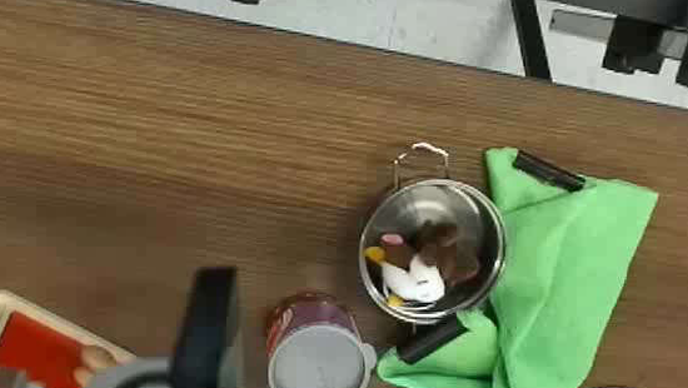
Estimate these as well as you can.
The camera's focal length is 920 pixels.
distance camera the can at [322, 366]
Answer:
Approximately 60.0 centimeters
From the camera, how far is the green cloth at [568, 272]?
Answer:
Approximately 64.0 centimeters
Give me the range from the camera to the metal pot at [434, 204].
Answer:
Approximately 61.6 centimeters
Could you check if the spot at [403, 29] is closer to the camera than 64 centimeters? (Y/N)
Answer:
N
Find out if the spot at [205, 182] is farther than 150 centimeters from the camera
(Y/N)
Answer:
N
